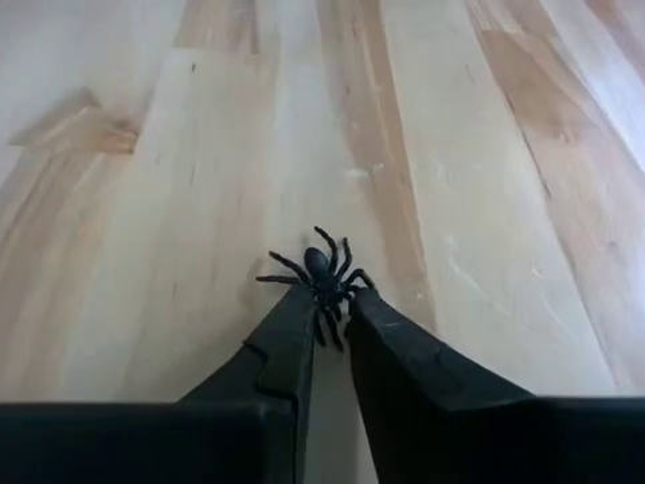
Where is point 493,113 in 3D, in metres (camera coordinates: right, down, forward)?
(0.061, -0.046, 0.159)

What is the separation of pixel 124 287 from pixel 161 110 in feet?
0.21

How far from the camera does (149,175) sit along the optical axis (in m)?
0.12

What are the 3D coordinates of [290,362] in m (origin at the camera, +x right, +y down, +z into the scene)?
(-0.005, 0.019, 0.069)

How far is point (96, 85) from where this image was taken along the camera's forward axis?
13.6cm

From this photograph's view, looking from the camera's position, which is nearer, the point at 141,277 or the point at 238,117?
the point at 141,277

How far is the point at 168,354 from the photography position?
0.09 meters

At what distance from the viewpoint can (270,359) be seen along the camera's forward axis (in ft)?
0.23

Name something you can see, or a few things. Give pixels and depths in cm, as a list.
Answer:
- pale wooden table (140, 202): 11.0 cm
- small black plastic spider (320, 274): 10.5 cm

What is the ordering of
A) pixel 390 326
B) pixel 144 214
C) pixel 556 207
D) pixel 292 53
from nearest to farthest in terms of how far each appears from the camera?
1. pixel 390 326
2. pixel 144 214
3. pixel 556 207
4. pixel 292 53

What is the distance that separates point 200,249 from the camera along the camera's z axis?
0.10 metres

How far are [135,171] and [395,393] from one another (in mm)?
88

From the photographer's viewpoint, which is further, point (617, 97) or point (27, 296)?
point (617, 97)

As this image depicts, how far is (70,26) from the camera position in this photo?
153 millimetres

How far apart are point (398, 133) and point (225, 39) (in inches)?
2.96

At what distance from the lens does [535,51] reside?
189mm

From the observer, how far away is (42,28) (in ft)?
0.49

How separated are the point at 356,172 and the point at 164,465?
10.6 cm
